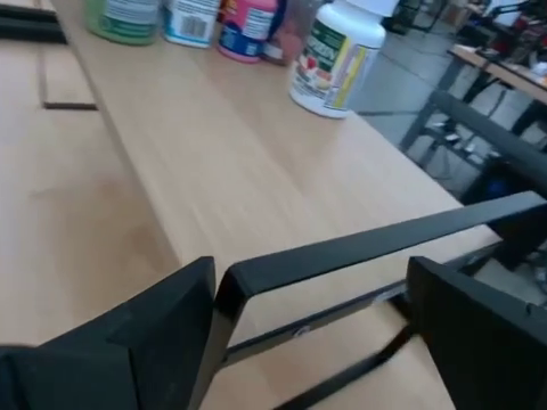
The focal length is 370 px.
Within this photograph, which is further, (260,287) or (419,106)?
(419,106)

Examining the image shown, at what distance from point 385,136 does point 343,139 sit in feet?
8.96

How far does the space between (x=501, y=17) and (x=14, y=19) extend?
9.884 ft

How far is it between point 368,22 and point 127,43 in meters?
0.17

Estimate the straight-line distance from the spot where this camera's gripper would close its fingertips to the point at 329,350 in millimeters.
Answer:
215

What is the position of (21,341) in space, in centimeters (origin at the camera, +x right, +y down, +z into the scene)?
(-15.7, 8.5, 22.7)

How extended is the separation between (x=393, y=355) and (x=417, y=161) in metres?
2.56

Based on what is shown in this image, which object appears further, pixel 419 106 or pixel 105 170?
pixel 419 106

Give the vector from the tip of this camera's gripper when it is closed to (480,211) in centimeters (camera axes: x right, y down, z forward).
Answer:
(7.3, -1.7, 3.8)

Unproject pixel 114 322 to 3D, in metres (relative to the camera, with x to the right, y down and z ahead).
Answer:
(-0.028, 0.021, 0.065)

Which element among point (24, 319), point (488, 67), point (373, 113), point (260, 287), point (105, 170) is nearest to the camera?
point (260, 287)

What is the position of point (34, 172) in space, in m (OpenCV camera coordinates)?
(-0.217, -0.030, 0.333)

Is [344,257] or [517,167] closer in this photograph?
[344,257]

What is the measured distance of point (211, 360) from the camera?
0.339 ft

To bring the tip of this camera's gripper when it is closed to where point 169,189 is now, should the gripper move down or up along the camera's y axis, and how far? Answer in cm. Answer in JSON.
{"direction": "up", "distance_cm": 2.6}

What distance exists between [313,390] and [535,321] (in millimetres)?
232

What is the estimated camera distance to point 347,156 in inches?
9.59

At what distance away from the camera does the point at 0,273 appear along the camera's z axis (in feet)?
0.83

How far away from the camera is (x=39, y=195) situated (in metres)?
0.32

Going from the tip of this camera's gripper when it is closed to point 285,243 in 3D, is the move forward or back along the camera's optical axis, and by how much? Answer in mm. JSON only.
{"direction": "forward", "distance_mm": 55}

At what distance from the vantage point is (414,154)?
2708 mm

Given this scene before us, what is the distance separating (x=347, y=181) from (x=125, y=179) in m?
0.24

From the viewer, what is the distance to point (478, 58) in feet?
7.13

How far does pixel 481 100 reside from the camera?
2675mm

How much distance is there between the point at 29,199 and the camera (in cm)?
30.9

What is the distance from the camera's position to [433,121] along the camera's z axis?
8.796 feet

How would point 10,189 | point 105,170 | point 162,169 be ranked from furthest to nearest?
point 105,170
point 10,189
point 162,169
